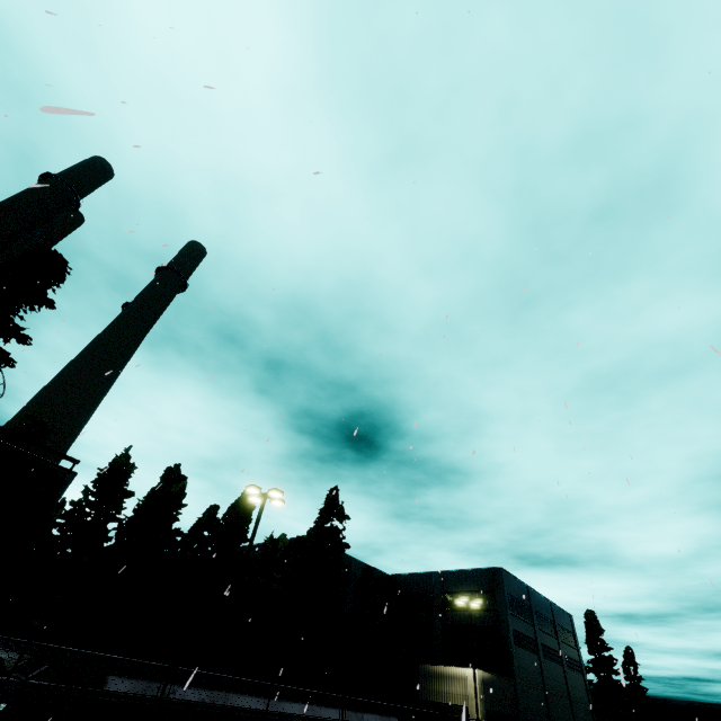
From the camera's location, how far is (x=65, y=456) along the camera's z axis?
8469 millimetres

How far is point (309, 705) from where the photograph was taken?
1044 cm

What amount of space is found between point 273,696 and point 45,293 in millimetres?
20661

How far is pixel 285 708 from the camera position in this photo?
9859 mm

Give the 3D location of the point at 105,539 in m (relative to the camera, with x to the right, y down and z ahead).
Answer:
(-23.20, 16.24, 32.78)

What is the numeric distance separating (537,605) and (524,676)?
11170 millimetres

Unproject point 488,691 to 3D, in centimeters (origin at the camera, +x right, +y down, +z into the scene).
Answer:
(1112, 2876, 3136)

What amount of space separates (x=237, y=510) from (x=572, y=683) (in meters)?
48.5

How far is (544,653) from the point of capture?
140 ft

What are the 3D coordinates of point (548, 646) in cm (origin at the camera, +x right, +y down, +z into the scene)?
(2299, 3500, 4419)

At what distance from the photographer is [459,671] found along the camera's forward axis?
104ft

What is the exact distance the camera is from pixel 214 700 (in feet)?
28.6

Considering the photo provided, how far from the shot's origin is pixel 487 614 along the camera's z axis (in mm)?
39938

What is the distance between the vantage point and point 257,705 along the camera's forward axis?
30.7 feet

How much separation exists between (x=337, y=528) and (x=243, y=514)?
10.7 meters

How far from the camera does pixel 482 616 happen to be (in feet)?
132
